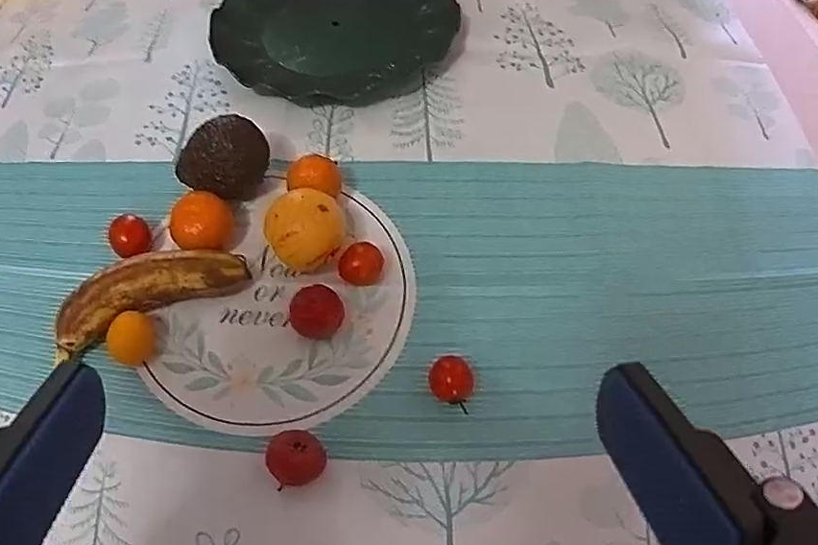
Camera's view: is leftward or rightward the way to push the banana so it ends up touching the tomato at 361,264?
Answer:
rightward
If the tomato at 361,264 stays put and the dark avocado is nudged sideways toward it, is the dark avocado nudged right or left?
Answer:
right
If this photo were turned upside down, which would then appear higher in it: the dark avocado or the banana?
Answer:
the banana
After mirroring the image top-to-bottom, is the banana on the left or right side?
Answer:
left
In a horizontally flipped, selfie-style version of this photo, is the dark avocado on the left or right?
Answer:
right
